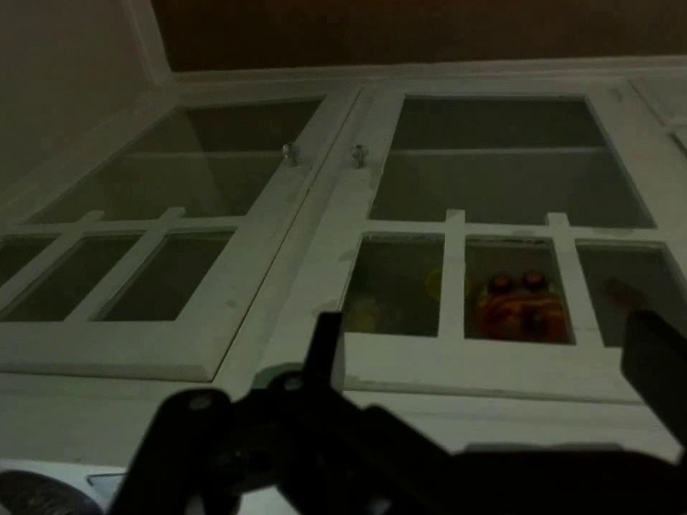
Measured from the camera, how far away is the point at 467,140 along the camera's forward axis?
0.939 meters

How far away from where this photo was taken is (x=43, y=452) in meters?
0.429

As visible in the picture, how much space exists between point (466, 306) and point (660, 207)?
326mm

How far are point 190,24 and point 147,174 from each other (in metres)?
0.553

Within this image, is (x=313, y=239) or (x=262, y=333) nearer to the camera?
(x=262, y=333)

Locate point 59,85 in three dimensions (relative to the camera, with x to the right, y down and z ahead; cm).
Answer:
(-53.0, -32.3, 103.6)

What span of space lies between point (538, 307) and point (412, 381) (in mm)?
176

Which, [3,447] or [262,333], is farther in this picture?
[262,333]

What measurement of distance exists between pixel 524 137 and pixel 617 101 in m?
0.219

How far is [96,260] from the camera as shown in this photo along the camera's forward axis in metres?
0.713

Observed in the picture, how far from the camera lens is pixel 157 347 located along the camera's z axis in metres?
0.526

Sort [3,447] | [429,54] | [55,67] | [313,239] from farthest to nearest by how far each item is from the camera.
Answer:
[429,54] > [55,67] > [313,239] > [3,447]

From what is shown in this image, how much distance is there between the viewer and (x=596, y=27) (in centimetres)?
110.6

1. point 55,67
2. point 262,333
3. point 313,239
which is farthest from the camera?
point 55,67

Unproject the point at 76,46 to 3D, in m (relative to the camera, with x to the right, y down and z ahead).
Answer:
(-0.518, -0.411, 1.074)

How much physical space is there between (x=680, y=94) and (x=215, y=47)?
3.436 ft

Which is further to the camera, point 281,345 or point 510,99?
point 510,99

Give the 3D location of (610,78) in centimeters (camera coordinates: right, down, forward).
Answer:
(58.2, -39.2, 110.6)

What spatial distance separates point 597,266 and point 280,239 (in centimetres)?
38.5

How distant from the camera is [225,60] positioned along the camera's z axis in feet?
4.392

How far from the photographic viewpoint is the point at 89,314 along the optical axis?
59.6 cm

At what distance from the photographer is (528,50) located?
3.820 feet

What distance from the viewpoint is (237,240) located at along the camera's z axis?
2.222 feet
